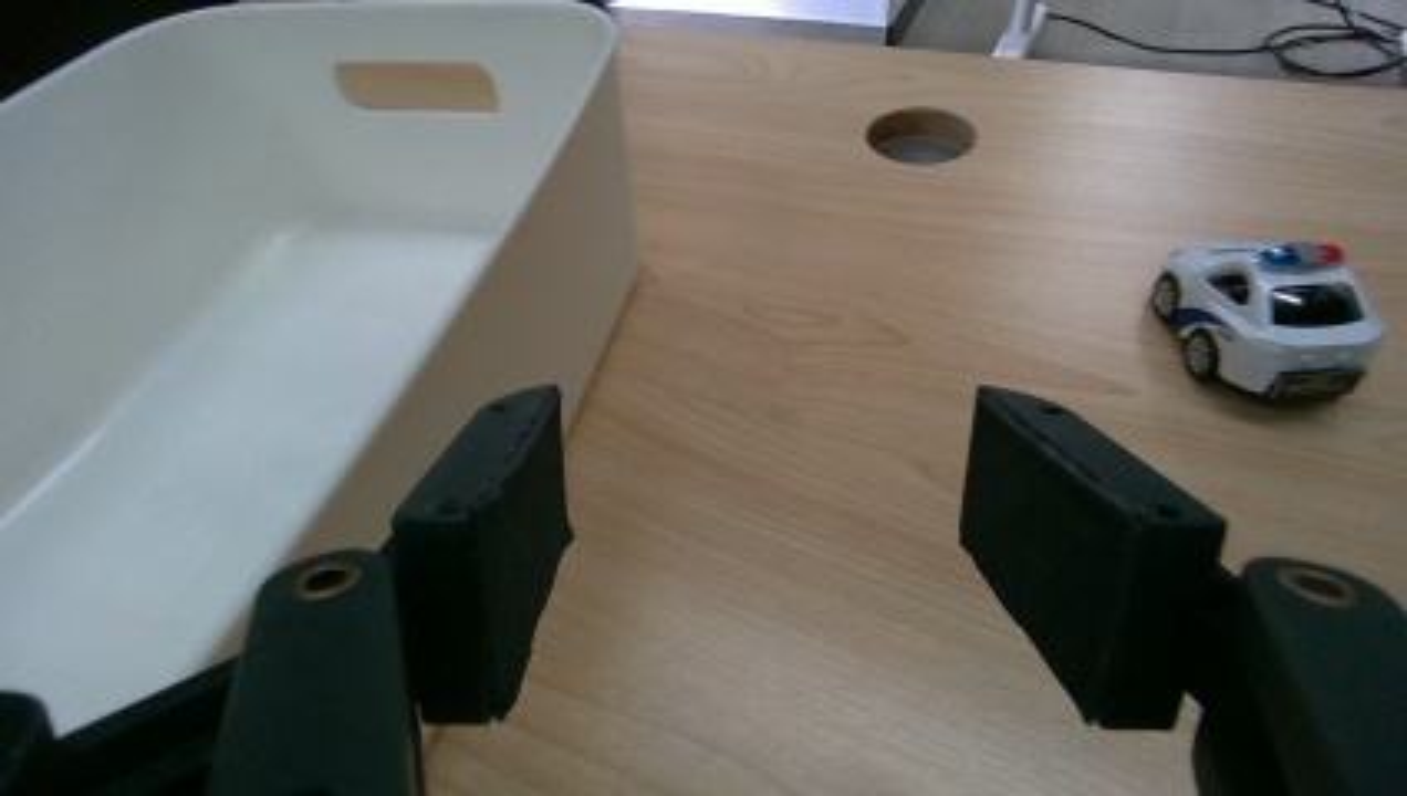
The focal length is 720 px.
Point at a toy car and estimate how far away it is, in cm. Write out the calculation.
Pixel: (1269, 316)
Edges: (1265, 247), (1265, 396)
Size in pixels = 396 - 247 = 149 px
Physical size ~ 4.3 cm
Depth = focal length * physical size / size in pixels = 720 * 4.3 / 149 = 20.8 cm
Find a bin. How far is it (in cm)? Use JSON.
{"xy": [250, 330], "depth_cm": 29.0}
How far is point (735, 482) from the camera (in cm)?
22.1
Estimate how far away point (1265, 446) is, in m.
0.21
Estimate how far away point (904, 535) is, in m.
0.20
